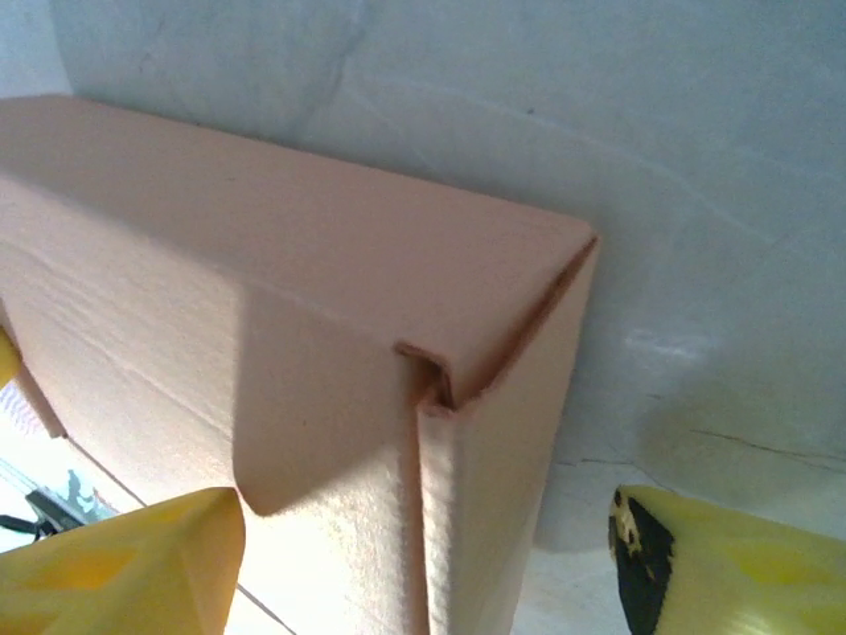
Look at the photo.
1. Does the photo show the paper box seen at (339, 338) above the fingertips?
Yes
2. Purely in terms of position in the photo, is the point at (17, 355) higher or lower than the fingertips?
Higher
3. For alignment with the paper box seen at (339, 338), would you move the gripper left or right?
Left
